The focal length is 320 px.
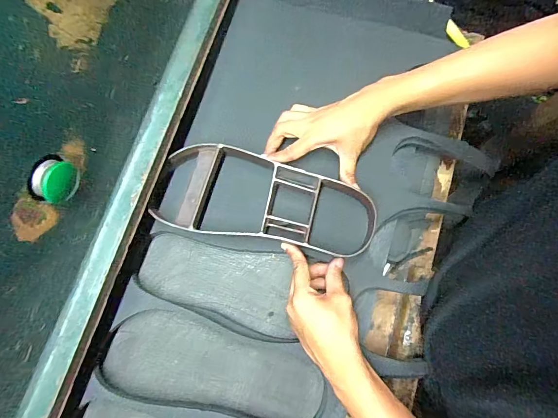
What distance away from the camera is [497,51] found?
37.4 centimetres

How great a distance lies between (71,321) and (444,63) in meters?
0.525

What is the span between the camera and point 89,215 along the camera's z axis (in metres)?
0.350

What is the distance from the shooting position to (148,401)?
1.362ft

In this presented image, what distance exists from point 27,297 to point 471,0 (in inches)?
58.41

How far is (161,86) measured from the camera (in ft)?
1.326

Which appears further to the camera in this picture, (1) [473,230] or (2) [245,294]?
(2) [245,294]

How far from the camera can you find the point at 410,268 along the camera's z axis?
516 millimetres

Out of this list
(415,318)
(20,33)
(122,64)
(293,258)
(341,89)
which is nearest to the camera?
(20,33)

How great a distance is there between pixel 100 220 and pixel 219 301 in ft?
0.613

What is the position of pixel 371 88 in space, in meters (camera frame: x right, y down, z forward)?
(0.120, -0.155, 0.418)

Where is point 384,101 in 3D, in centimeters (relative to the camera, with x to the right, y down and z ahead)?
(13.2, -13.5, 40.7)

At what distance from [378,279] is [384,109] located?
8.69 inches

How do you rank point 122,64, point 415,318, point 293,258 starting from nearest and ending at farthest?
point 122,64
point 293,258
point 415,318

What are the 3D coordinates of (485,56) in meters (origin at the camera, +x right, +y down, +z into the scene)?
(0.242, -0.179, 0.379)

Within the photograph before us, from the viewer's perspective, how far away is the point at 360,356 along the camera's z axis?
0.365 m

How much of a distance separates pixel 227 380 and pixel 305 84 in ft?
1.713

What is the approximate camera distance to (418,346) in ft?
1.498

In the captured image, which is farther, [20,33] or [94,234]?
[94,234]

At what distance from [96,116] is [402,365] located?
45.4 cm

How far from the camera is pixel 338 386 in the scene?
0.358 m

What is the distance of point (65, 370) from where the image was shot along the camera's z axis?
0.343m

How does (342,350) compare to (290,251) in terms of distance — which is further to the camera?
(290,251)
